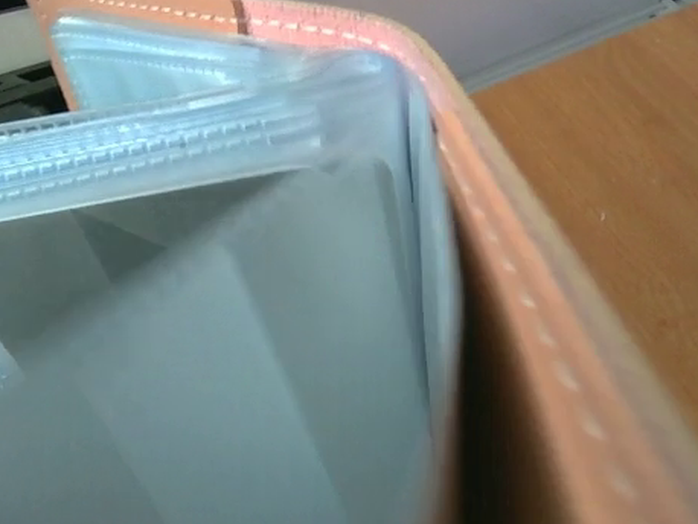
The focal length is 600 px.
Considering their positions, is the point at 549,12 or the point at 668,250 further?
the point at 549,12

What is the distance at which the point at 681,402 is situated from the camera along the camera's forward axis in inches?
17.79

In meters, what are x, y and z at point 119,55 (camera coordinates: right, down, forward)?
(-0.036, -0.033, 0.092)

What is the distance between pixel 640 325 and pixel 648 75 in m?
0.287

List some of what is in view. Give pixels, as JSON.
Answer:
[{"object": "taupe cover", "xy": [558, 383]}, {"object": "translucent blue pockets", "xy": [206, 383]}]

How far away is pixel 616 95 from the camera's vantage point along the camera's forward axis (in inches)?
24.27

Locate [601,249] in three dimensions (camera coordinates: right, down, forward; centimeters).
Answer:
(21.6, -1.2, 52.9)

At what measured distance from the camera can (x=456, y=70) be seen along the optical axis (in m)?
0.709

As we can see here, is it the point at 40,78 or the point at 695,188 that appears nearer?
the point at 40,78

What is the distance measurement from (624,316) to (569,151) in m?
0.178

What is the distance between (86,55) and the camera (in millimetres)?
96

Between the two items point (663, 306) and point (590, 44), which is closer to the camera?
point (663, 306)

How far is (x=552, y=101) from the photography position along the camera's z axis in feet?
2.056

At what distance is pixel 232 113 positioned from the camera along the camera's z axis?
2.86 inches

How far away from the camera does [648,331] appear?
484mm

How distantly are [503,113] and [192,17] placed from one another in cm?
59.1

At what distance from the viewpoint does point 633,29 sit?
2.174 feet

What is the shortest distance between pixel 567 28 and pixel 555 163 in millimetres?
238
